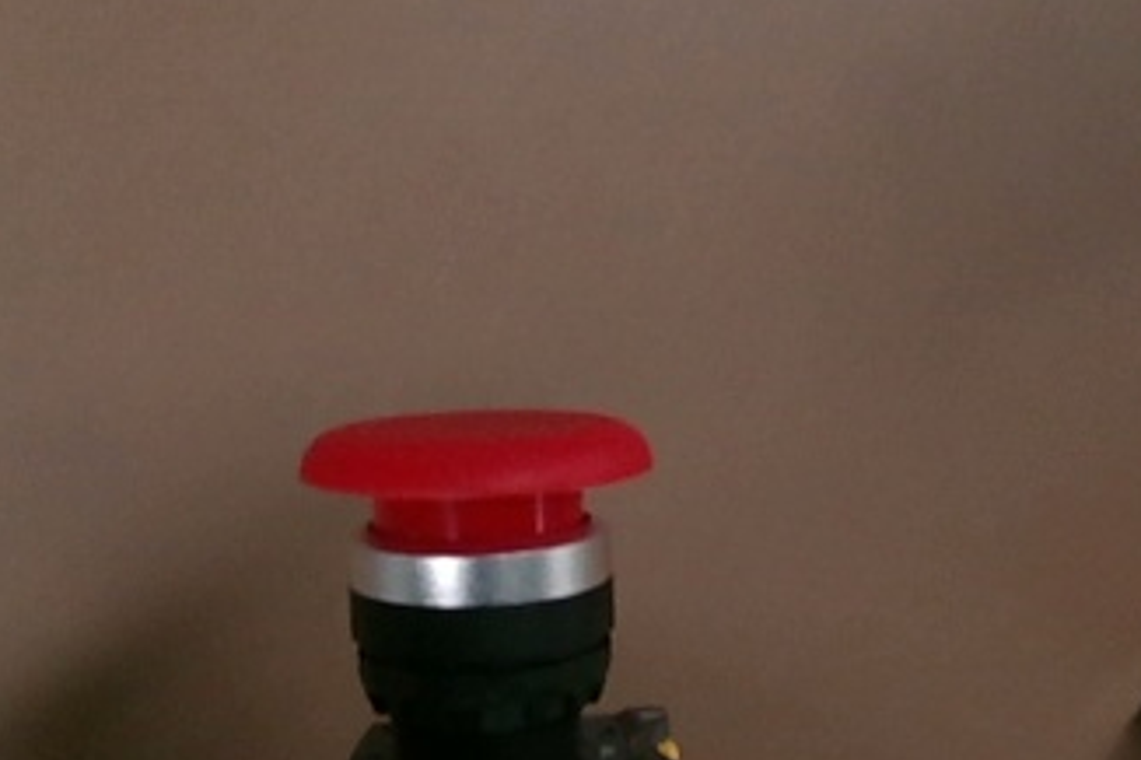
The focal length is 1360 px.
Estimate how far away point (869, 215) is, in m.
0.391
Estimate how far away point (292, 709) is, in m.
0.390
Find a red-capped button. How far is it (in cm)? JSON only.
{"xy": [467, 481], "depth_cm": 13.8}
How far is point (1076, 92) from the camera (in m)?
0.393
